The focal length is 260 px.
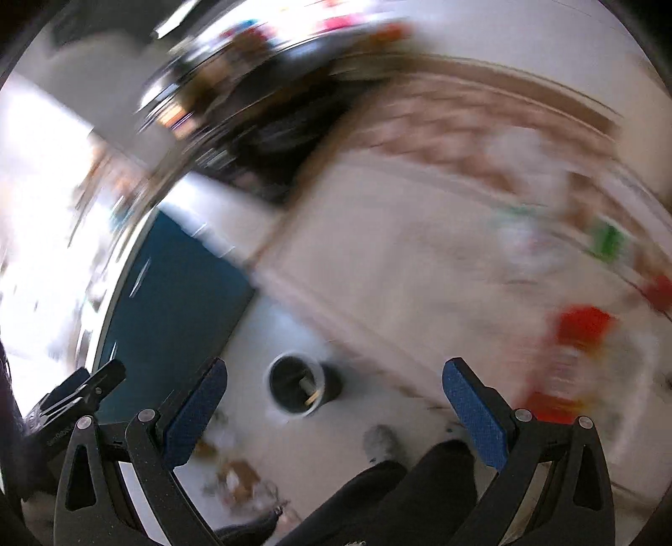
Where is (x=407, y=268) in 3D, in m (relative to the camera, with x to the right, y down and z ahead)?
(0.086, -0.016, 0.299)

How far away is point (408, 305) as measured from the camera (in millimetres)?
284

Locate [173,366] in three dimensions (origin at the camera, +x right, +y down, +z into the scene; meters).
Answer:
(-0.816, 0.426, 1.077)

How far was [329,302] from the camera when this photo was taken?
0.33m

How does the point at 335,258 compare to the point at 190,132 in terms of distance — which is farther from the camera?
the point at 190,132

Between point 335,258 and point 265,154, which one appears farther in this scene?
point 265,154

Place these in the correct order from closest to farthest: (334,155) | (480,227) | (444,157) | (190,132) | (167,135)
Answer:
(480,227), (444,157), (334,155), (190,132), (167,135)

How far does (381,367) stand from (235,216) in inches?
15.50

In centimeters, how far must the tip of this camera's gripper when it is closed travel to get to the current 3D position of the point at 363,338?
17.3

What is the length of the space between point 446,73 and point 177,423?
25.06 inches

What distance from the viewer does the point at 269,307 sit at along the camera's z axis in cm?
132.8

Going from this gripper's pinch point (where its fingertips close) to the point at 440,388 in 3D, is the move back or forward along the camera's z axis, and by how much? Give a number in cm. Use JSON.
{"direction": "forward", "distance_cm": 11.2}

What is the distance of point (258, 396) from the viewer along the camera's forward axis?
120.1 centimetres

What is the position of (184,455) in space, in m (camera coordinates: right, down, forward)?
(-0.054, 0.062, 0.065)

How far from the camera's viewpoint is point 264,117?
37.1 centimetres

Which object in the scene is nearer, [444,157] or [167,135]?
[444,157]

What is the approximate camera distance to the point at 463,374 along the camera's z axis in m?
0.09

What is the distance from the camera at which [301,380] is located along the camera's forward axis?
40.29 inches

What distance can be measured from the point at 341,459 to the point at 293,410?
36.1cm

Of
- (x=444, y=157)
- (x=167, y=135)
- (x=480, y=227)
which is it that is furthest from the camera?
(x=167, y=135)

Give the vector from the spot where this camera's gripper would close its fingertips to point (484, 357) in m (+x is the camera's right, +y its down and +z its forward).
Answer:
(0.155, 0.042, 0.101)

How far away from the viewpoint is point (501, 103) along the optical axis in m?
0.31

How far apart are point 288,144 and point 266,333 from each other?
102.0 centimetres

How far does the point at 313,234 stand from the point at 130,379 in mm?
1183

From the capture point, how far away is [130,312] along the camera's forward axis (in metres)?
0.81

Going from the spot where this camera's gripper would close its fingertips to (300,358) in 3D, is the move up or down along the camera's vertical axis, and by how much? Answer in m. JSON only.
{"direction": "down", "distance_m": 0.239}

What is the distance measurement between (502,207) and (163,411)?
1.200ft
